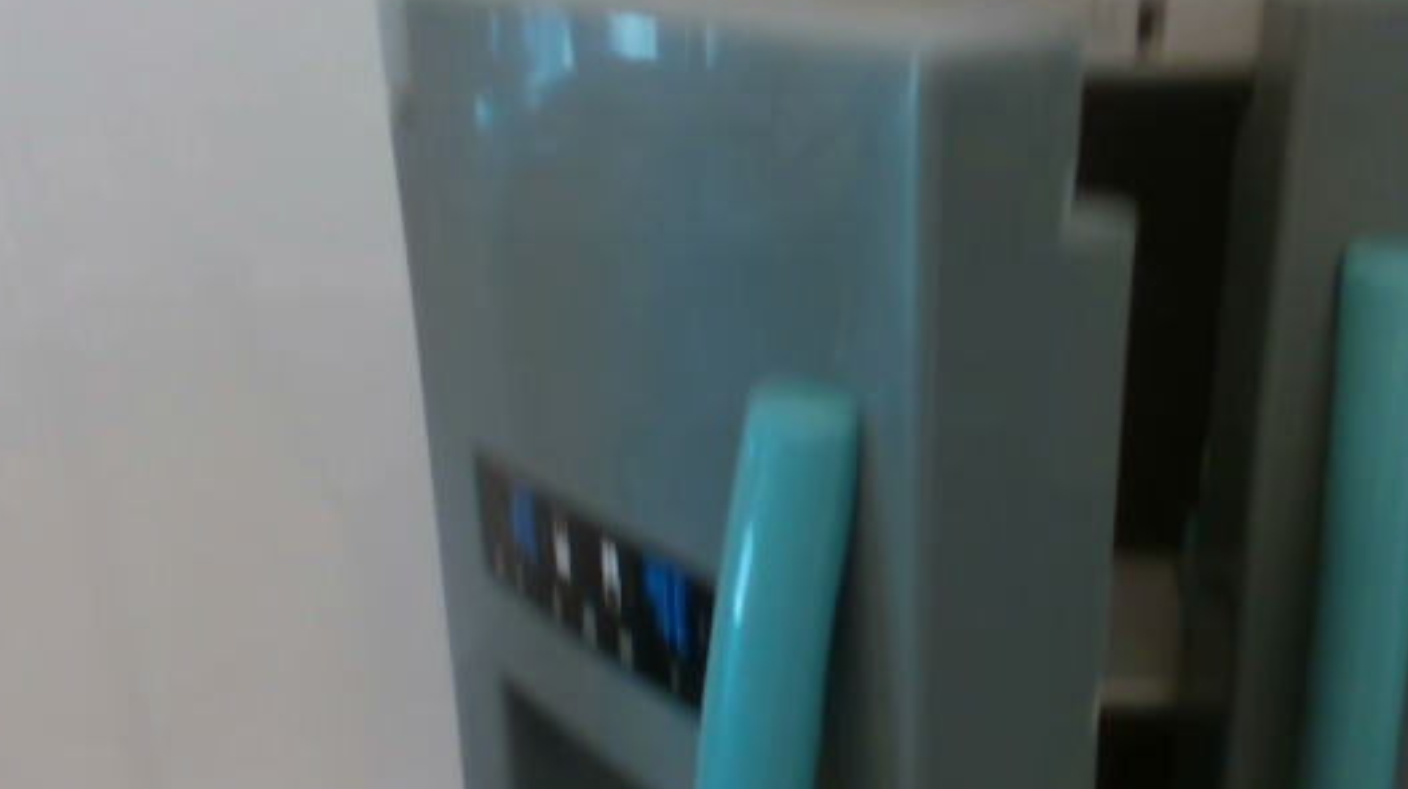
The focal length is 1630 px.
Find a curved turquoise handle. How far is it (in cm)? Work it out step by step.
Position in the image: (788, 522)
Edges: (700, 751), (814, 763)
Size in pixels = √((814 − 700)² + (763 − 751)²) = 115 px
Real size ≈ 1.9 cm
Depth = focal length × real size / size in pixels = 1630 × 1.9 / 115 = 26.9 cm
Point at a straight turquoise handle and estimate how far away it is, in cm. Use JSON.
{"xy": [1390, 279], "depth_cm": 35.0}
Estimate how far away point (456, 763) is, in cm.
67.9
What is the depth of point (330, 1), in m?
0.568
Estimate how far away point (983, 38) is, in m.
0.239
